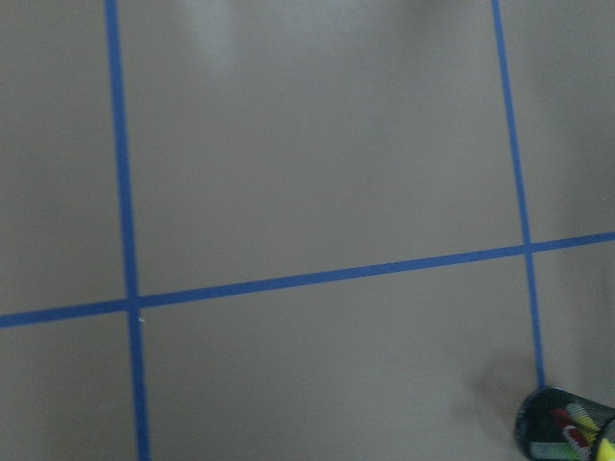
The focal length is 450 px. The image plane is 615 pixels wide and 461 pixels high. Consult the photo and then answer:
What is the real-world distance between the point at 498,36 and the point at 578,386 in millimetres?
396

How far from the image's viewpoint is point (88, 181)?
1.153 feet

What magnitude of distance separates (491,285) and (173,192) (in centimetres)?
32.9

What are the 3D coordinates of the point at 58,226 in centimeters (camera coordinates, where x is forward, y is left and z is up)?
(34.5, 19.3, 0.5)

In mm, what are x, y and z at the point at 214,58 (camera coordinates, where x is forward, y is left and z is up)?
(382, 79, 149)

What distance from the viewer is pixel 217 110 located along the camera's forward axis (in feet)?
1.254

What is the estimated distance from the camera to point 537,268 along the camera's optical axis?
48.3 centimetres

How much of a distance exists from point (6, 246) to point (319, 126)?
27.1 cm

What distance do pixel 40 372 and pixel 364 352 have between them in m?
0.270

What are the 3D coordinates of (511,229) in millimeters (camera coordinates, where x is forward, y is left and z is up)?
(472, -216, 3)

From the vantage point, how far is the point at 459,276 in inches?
17.83

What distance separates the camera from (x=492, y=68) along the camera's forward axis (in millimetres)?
468

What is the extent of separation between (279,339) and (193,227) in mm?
124

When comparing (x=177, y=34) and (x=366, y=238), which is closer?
(x=177, y=34)

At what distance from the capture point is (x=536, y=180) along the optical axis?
483 millimetres

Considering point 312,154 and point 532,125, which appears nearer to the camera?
point 312,154

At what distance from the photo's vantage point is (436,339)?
0.444m

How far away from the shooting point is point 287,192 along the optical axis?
1.312 ft

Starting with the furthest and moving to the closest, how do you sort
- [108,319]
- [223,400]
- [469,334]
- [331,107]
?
[469,334]
[331,107]
[223,400]
[108,319]

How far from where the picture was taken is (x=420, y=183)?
1.445 feet

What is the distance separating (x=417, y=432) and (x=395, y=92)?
13.11 inches

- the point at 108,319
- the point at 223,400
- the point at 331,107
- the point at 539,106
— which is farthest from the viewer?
the point at 539,106

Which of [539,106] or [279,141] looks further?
[539,106]
